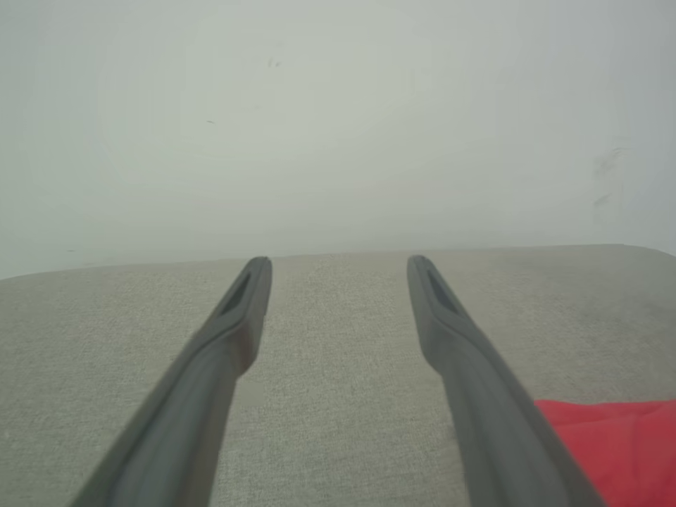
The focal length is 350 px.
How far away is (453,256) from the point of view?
19.83 inches

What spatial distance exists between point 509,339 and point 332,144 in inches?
17.18

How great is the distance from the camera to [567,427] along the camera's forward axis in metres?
0.236

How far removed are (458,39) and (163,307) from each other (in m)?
0.609

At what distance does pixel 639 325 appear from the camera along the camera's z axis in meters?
0.360

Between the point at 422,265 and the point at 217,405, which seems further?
the point at 422,265

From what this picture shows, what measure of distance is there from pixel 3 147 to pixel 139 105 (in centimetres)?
22.5

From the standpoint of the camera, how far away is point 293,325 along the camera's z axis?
34.2 cm

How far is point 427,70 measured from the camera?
0.584 metres

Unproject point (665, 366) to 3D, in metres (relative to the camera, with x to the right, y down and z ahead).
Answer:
(0.308, 0.107, 0.304)

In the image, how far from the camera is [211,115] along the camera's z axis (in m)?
0.562

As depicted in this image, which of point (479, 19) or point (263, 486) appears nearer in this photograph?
point (263, 486)

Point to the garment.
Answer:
(670, 451)

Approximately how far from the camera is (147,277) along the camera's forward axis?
17.12 inches

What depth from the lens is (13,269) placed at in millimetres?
625

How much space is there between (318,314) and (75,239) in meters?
0.522

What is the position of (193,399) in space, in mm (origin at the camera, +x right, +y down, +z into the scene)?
(-26, 27, 65)

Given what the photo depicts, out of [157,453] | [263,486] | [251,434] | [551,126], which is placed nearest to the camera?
[157,453]
